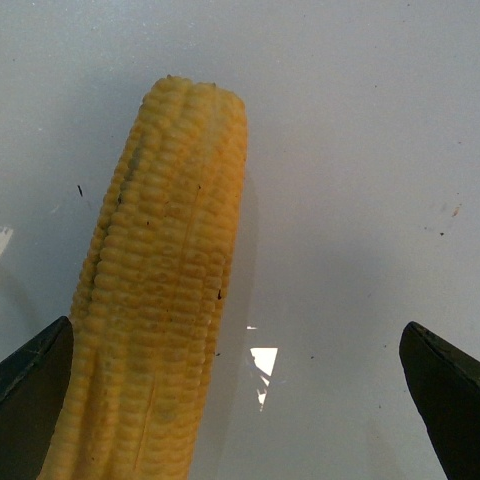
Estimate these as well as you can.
How far must I translate sideways so my jaws align with the corn seen at 158,290?
(1) right 21 millimetres
(2) left 21 millimetres
(2) left 21 millimetres
